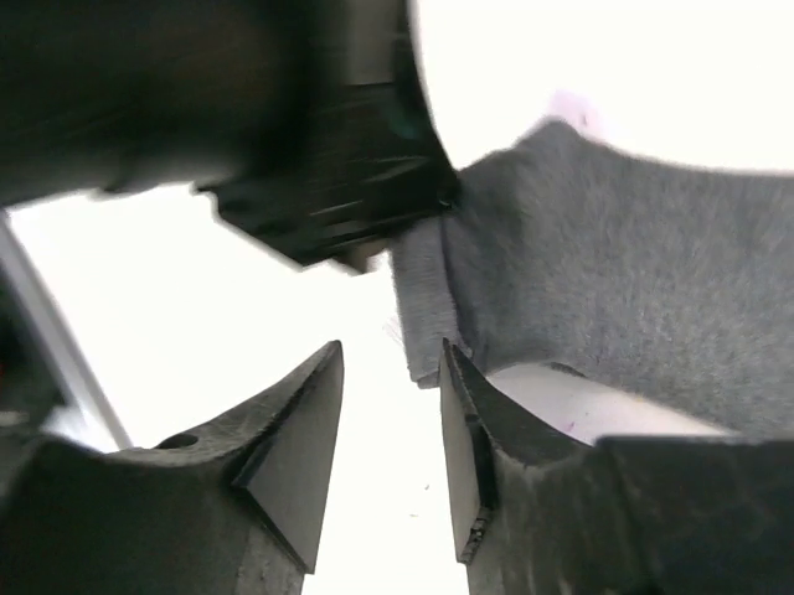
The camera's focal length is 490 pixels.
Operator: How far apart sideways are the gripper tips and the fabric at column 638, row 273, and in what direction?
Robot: 8.9 centimeters right
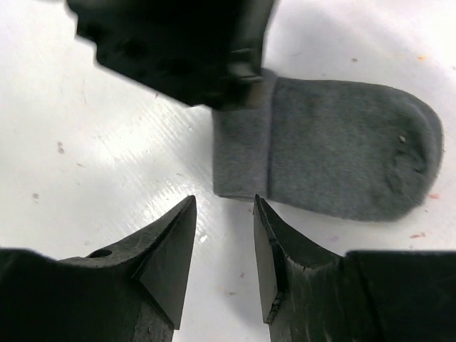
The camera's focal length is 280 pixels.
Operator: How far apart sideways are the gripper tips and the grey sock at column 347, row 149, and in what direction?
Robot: 7.9 centimeters right
